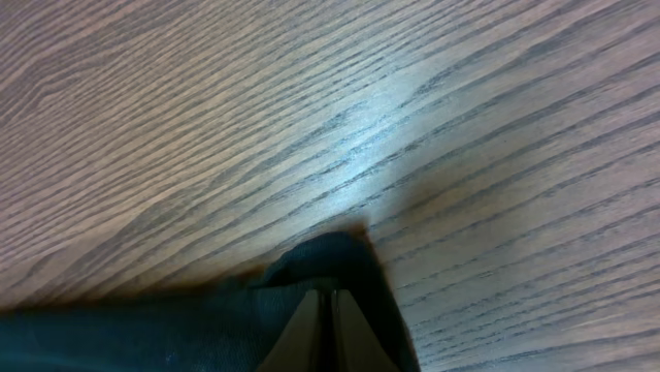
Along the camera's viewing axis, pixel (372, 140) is 14.7 centimeters out.
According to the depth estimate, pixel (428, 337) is 14.6 centimeters from the camera.
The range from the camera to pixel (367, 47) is 14.6 centimeters.
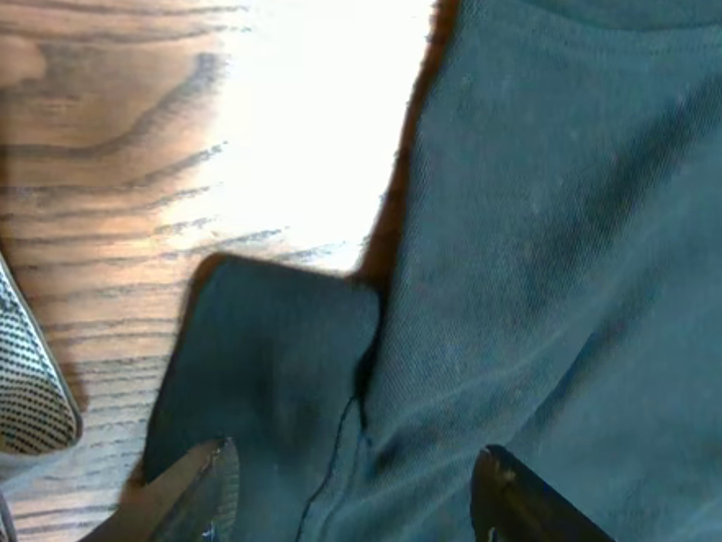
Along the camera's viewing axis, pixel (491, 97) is 15.4 centimeters out.
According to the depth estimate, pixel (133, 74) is 13.1 centimeters from the camera.
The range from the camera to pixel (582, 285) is 16.3 centimeters.
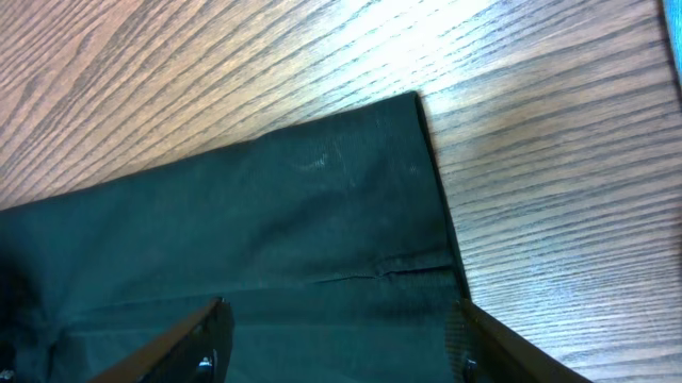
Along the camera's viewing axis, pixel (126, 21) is 21.6 centimeters out.
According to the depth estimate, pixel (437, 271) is 19.9 centimeters from the camera.
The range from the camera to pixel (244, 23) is 19.1 centimeters.
